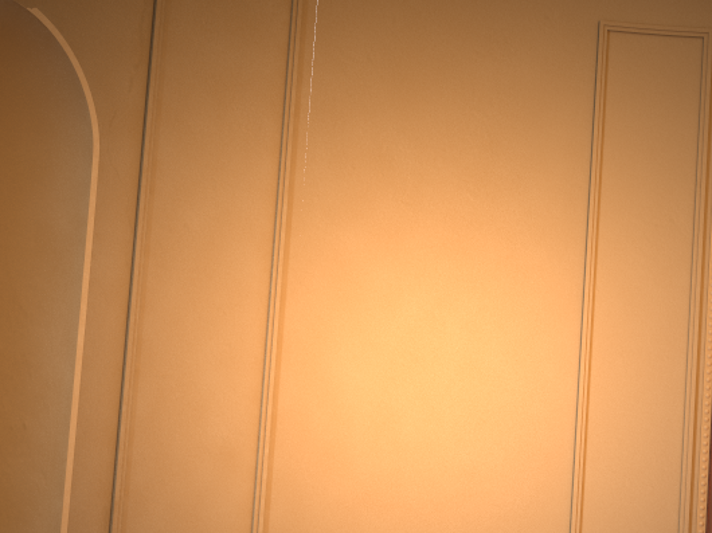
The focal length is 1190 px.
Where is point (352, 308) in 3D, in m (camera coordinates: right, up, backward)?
(-0.01, -0.19, -5.52)

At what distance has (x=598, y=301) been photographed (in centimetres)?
579

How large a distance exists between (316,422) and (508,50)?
2.07m

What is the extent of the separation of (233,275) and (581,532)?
2.06m

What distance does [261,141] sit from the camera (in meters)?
5.41

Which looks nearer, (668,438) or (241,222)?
(241,222)

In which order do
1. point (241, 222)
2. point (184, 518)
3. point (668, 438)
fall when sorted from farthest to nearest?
point (668, 438) > point (241, 222) > point (184, 518)

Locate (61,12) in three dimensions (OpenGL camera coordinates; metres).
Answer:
(-1.14, 0.98, -4.84)

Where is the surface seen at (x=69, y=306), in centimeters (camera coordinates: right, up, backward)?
(-114, -17, -482)

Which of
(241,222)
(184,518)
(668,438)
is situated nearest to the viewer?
(184,518)

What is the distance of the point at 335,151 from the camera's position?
558cm

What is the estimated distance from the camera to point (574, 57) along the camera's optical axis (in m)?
6.00

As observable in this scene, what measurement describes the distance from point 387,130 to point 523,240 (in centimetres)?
84

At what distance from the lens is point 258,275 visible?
5.32m

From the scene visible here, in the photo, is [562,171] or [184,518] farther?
[562,171]

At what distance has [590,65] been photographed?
6.00 meters

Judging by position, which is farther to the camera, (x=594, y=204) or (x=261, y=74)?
(x=594, y=204)

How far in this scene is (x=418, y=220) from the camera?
18.7 ft

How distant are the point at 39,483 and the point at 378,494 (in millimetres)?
1539

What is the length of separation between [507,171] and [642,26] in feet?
3.33

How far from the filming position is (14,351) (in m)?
4.86

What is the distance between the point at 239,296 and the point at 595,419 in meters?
1.83

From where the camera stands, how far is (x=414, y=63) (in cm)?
581
